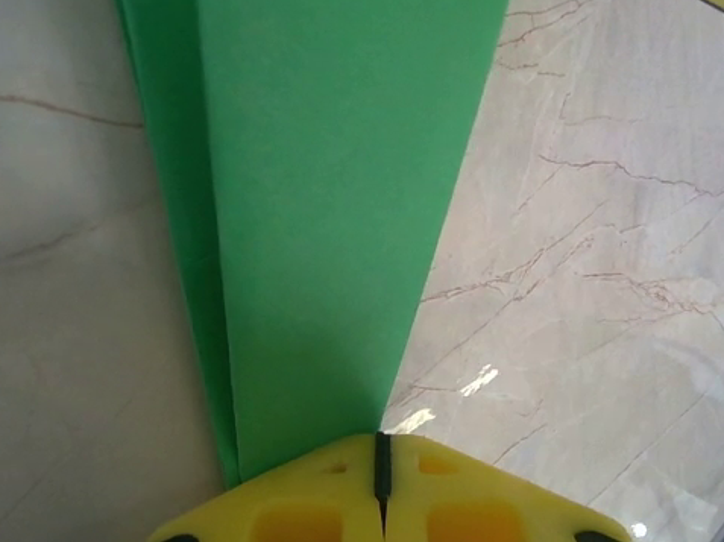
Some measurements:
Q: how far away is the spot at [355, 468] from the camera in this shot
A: 7.8 cm
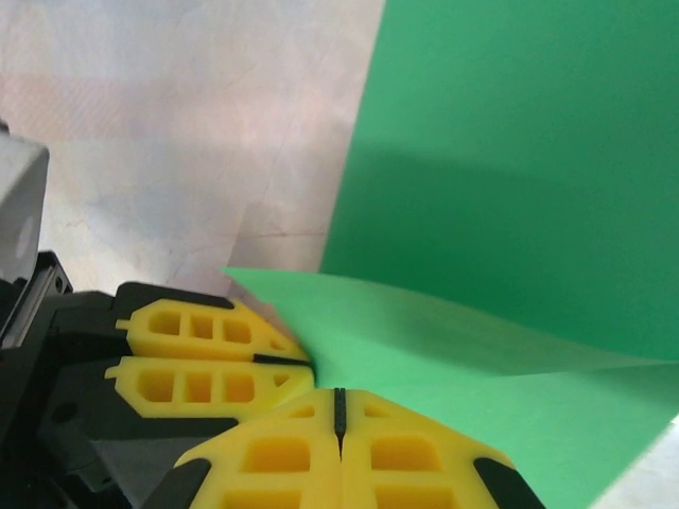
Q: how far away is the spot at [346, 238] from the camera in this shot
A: 12.8 cm
